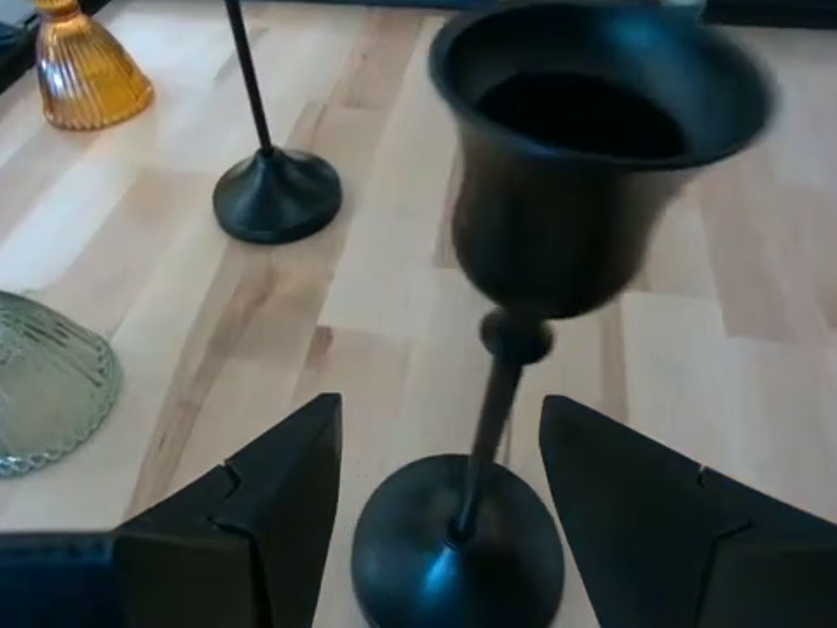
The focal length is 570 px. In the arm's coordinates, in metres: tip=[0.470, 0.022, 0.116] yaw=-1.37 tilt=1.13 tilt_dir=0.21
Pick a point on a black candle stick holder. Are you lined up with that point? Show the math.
Black candle stick holder: at (602, 95)
Where the gripper would land, going straight down: (444, 417)
Error right in the image ~ 0.016 m
Error up in the image ~ 0.005 m
Image right, in the arm's axes = (cos(yaw), sin(yaw)) = (cos(-1.37), sin(-1.37)) = (0.199, -0.980)
Image up, in the arm's axes = (-sin(yaw), cos(yaw)) = (0.980, 0.199)
Move = error right * image right + error up * image up = 0.016 * (0.199, -0.980) + 0.005 * (0.980, 0.199) = (0.008, -0.015) m
Goal = tip + move = (0.470, 0.022) + (0.008, -0.015) = (0.478, 0.007) m
Length of the move = sqrt(0.008**2 + (-0.015)**2) = 0.017 m
Lined up (within 0.02 m)? 0.017 < 0.02, so yes
